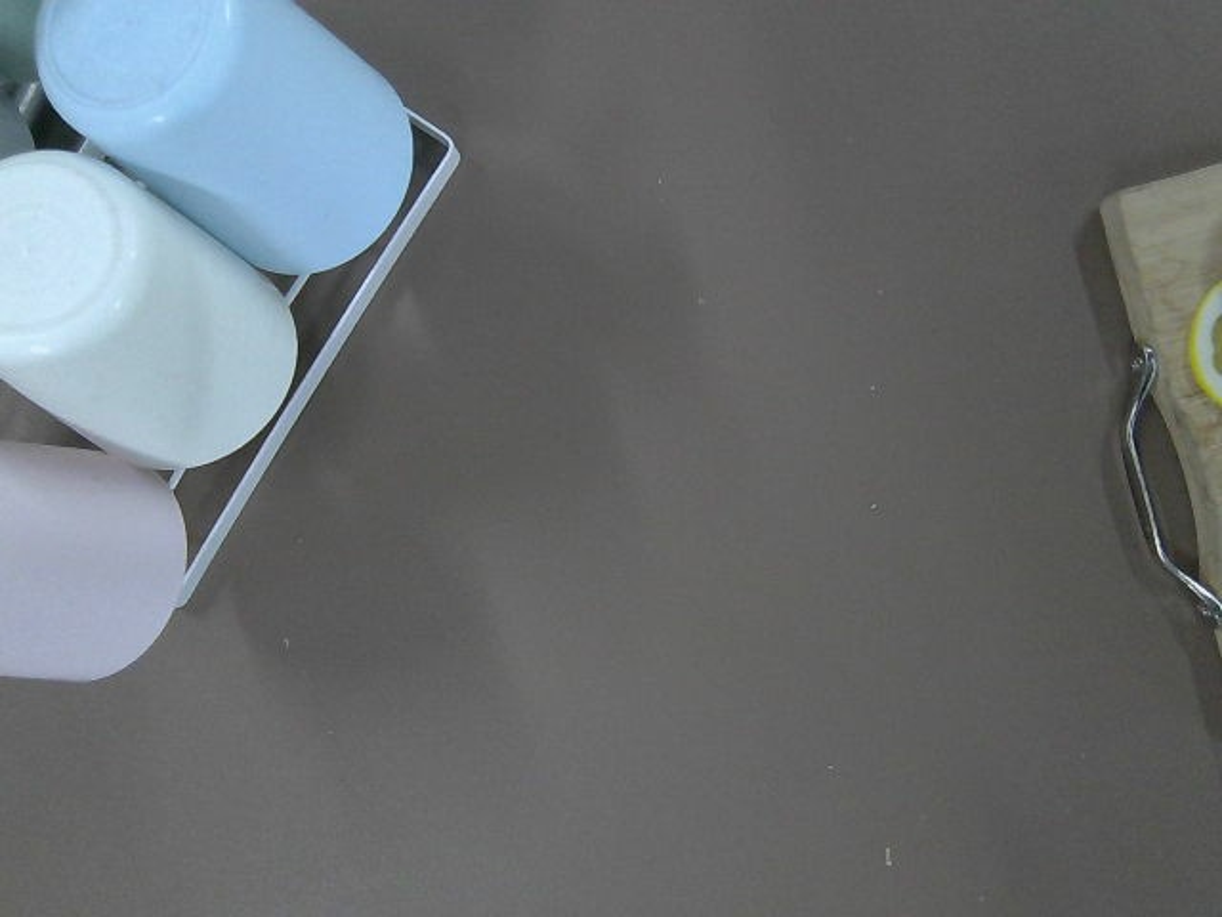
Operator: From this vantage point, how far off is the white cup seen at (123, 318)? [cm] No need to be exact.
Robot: About 22 centimeters
